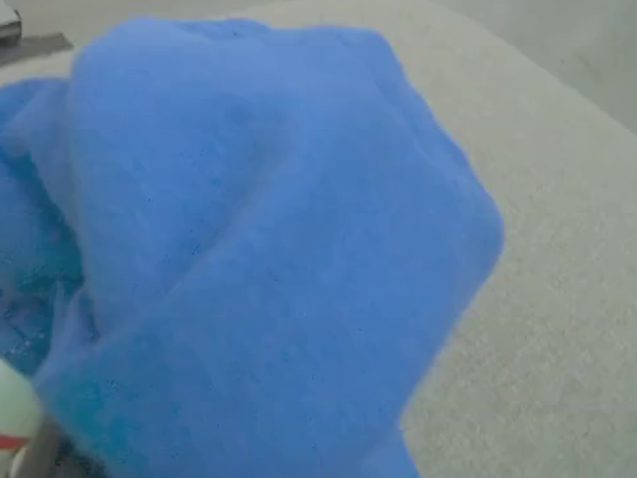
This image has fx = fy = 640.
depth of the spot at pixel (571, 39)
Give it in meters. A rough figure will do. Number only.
1.49
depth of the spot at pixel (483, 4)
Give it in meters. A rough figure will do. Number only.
1.49
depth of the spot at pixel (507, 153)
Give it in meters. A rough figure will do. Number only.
0.44
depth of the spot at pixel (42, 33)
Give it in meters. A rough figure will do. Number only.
0.96
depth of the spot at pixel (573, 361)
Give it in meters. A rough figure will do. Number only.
0.34
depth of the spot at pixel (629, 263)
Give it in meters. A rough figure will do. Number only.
0.41
